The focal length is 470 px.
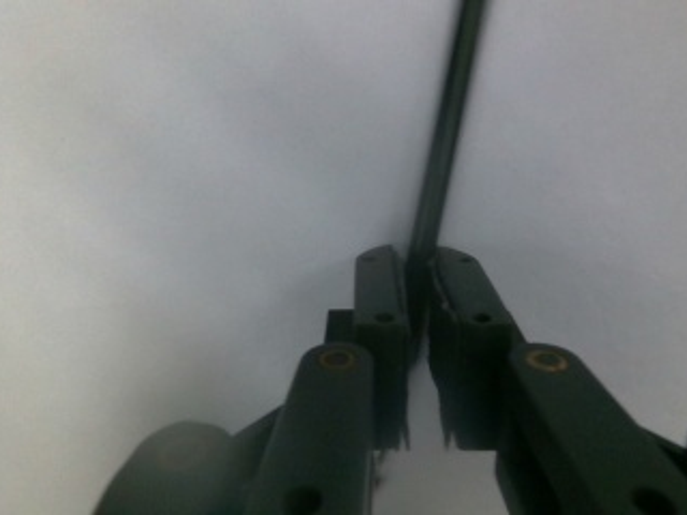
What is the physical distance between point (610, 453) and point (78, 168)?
0.378 feet

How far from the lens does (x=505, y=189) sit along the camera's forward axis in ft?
0.328

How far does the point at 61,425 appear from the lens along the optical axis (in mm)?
129

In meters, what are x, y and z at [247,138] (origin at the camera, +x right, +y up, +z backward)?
(-0.021, 0.026, -0.103)

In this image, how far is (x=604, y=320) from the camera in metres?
0.105

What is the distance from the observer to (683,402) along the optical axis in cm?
10.9

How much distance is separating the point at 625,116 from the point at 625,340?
0.168ft

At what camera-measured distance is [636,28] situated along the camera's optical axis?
0.291 feet

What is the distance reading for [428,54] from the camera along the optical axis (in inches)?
3.71

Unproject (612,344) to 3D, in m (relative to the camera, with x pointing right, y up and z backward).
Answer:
(0.064, -0.021, -0.107)

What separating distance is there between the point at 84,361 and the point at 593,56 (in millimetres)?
139

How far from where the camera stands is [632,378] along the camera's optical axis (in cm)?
10.9

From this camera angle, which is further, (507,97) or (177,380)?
(177,380)

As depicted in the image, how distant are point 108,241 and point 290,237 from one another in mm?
44

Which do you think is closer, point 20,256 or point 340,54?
point 340,54

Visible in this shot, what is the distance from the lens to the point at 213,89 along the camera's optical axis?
3.97 inches
